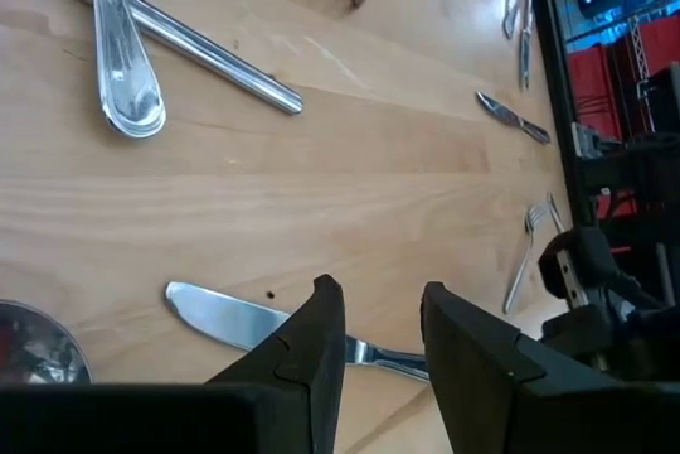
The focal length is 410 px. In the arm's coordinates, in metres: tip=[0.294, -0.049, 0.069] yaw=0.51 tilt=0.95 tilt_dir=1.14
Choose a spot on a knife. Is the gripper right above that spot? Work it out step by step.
Knife: at (233, 320)
Going straight down, the gripper lands at: (210, 300)
Offset right in the picture ≈ 0.011 m
Offset up in the picture ≈ -0.009 m
Picture right, in the arm's axes = (cos(yaw), sin(yaw)) = (cos(0.51), sin(0.51)) = (0.873, 0.488)
Picture up, in the arm's axes = (-sin(yaw), cos(yaw)) = (-0.488, 0.873)
Move = offset right · picture right + offset up · picture up = 0.011 · (0.873, 0.488) + (-0.009) · (-0.488, 0.873) = (0.014, -0.002) m
Goal = tip + move = (0.294, -0.049) + (0.014, -0.002) = (0.308, -0.051) m
Length of the move = √(0.014² + (-0.002)²) = 0.014 m
Lined up (within 0.02 m)? 0.014 < 0.02, so yes
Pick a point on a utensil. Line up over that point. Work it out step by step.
Utensil: at (132, 105)
Going straight down, the gripper lands at: (210, 300)
Offset right in the picture ≈ -0.037 m
Offset up in the picture ≈ 0.070 m
Picture right, in the arm's axes = (cos(yaw), sin(yaw)) = (cos(0.51), sin(0.51)) = (0.873, 0.488)
Picture up, in the arm's axes = (-sin(yaw), cos(yaw)) = (-0.488, 0.873)
Move = offset right · picture right + offset up · picture up = -0.037 · (0.873, 0.488) + 0.070 · (-0.488, 0.873) = (-0.066, 0.043) m
Goal = tip + move = (0.294, -0.049) + (-0.066, 0.043) = (0.228, -0.006) m
Length of the move = √((-0.066)² + 0.043²) = 0.079 m
Lined up before moving (within 0.02 m)? 0.079 ≥ 0.02, so no
